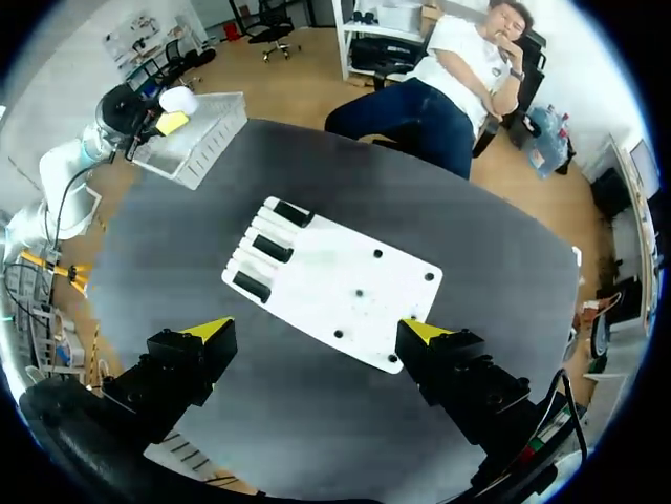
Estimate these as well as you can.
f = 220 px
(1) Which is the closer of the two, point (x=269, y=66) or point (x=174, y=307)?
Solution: point (x=174, y=307)
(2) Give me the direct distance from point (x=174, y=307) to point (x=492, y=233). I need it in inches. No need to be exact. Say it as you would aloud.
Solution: twenty-two inches
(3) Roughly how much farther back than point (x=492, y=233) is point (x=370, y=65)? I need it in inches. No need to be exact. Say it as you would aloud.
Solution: forty-one inches
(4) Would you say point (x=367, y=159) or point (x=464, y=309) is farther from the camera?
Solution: point (x=367, y=159)
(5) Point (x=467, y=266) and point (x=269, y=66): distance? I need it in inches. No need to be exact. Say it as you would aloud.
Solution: one hundred six inches
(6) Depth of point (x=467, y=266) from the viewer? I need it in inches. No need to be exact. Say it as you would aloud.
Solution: eleven inches
